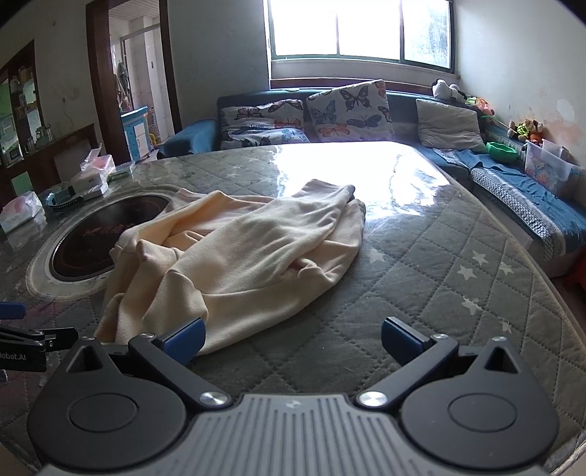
* **farther one between the point at (407, 228) and the point at (284, 96):** the point at (284, 96)
* **the point at (112, 66) camera distance:** 165cm
* **range the point at (483, 271) to the point at (272, 64):** 267cm
* **nearer of the point at (92, 80) and the point at (336, 179):** the point at (336, 179)
* **viewer distance to the point at (272, 64):** 214cm
* **camera-to-point at (483, 271) distance:** 24cm
